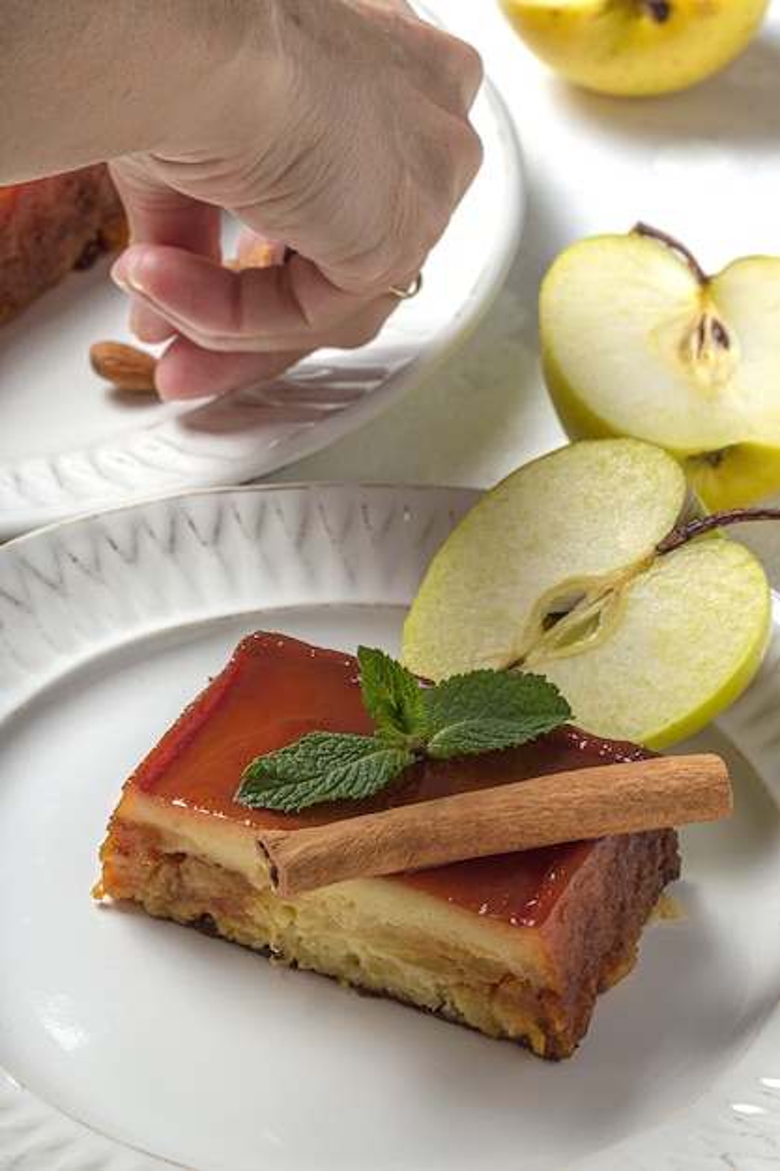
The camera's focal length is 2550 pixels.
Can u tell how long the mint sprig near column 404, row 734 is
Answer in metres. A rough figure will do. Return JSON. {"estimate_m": 0.06}
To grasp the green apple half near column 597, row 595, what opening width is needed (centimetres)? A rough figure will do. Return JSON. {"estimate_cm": 7}
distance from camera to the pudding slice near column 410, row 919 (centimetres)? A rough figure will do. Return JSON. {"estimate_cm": 45}
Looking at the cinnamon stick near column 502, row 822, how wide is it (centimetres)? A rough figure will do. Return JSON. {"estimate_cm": 1}
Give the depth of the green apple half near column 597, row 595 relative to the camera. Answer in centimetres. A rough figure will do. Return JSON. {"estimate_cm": 50}
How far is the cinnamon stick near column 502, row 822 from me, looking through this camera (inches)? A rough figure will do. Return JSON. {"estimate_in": 17}
